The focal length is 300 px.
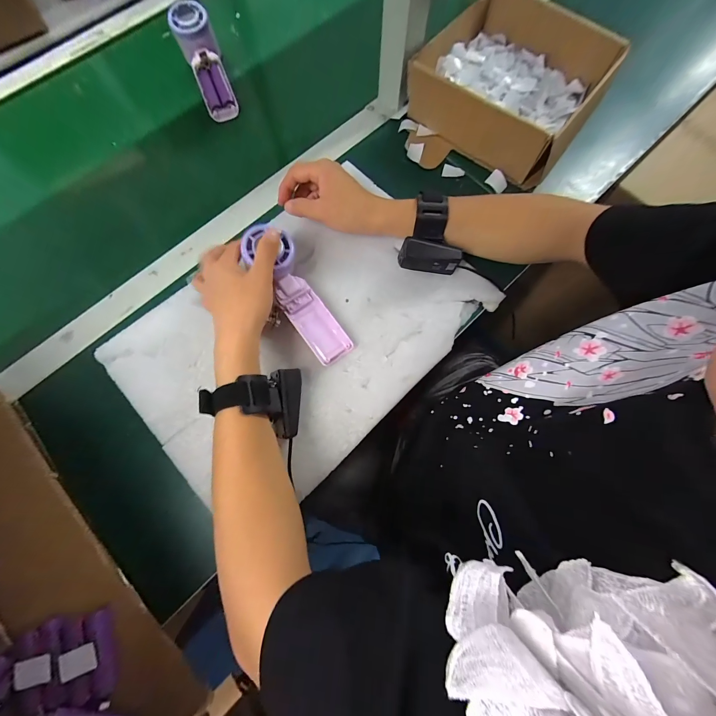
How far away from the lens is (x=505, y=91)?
0.427 meters

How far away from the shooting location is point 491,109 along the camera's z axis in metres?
0.379

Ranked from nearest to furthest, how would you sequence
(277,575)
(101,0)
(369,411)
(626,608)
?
(626,608) → (277,575) → (369,411) → (101,0)

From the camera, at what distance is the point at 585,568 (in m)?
0.137

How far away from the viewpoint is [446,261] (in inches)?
13.70

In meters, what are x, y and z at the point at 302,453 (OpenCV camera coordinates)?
(-0.060, 0.102, 0.324)

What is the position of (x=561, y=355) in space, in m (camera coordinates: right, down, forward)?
(0.182, -0.002, 0.269)

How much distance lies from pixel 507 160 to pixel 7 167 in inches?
32.00

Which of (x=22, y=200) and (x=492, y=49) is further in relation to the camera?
(x=22, y=200)

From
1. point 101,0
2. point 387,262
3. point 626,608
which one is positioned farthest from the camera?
point 101,0

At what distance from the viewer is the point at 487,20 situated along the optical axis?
1.508 feet

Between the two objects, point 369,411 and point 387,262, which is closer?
point 369,411

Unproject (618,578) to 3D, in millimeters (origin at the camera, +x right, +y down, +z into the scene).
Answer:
(114, 97, 132)

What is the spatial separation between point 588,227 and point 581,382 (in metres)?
0.185

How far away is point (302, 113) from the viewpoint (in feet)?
2.093

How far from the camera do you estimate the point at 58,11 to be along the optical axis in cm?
47.4

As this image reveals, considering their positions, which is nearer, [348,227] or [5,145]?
[348,227]

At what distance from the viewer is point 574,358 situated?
0.857 ft

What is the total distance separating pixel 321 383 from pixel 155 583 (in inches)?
10.64

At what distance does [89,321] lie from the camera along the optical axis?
0.370 meters

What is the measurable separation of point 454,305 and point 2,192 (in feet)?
2.557

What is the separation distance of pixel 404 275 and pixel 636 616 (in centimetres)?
34.2

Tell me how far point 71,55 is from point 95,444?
60.4 cm
